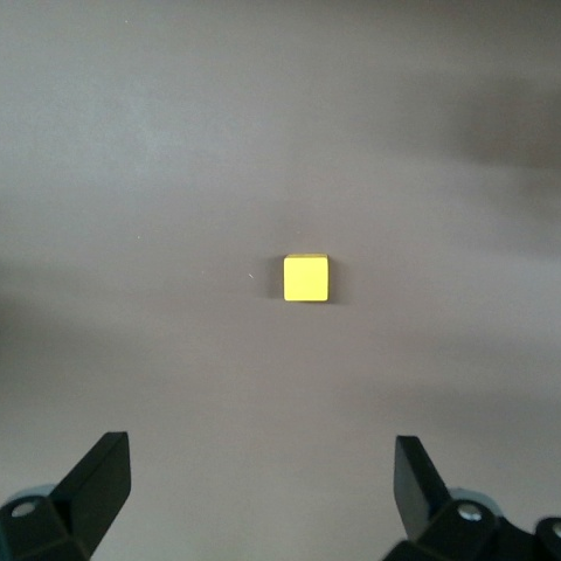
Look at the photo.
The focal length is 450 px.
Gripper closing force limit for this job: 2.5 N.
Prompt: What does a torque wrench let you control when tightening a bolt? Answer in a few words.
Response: How tightly it is turned

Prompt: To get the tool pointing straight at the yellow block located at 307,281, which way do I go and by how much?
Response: Just 2.7 cm right and 2.0 cm up.

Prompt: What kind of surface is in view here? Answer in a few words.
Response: A plain, smooth grey surface

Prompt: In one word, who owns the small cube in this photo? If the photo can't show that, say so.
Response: Unknown

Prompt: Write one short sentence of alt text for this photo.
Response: A yellow cube sits on a grey surface in front of two black gripper fingers.

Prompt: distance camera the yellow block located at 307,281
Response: About 51.7 cm from the camera.

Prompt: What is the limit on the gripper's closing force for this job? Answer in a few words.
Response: 2.5 N

